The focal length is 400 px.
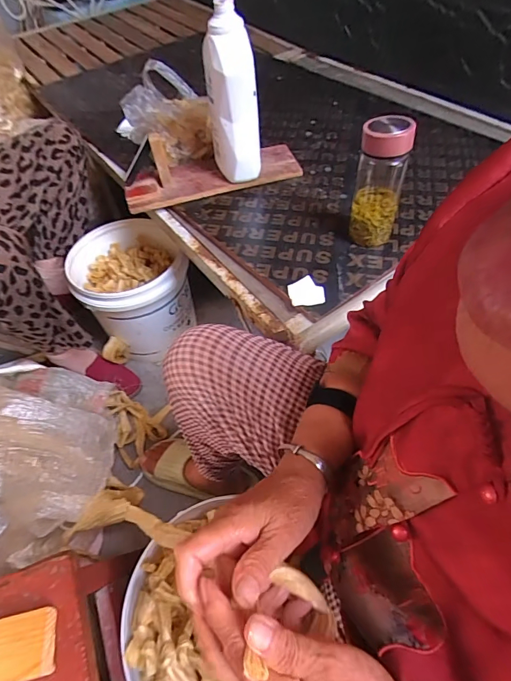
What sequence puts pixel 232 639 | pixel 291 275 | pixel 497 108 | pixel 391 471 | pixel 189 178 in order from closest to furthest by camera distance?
pixel 232 639, pixel 391 471, pixel 291 275, pixel 189 178, pixel 497 108

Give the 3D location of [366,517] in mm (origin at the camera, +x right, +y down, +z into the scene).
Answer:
(81, 129, 290)

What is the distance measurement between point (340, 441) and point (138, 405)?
2.201ft

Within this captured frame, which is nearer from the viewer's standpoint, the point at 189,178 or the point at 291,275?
the point at 291,275

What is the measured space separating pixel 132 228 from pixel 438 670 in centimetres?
97.4

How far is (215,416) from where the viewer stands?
0.476 metres

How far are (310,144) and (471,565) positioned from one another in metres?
0.898

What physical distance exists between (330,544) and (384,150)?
49.7 cm

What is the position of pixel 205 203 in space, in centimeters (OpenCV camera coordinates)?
(-9.7, -26.8, 78.1)

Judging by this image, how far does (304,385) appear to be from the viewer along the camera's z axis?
47.2cm

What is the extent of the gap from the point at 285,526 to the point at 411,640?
11.1cm

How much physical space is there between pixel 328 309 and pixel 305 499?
0.338 m

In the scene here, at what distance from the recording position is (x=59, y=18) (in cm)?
162.2

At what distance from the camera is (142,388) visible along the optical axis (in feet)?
3.132

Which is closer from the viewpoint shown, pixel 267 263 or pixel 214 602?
pixel 214 602

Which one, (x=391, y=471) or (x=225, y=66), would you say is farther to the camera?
(x=225, y=66)

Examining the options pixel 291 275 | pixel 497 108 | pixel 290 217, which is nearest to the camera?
pixel 291 275

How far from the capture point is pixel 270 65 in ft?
3.956

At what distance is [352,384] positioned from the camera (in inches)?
15.08

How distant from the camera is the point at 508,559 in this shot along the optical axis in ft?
0.717

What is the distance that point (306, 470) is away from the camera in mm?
326

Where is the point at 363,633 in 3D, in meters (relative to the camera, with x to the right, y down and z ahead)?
(0.077, 0.210, 0.285)

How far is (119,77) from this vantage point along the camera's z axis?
1.183m
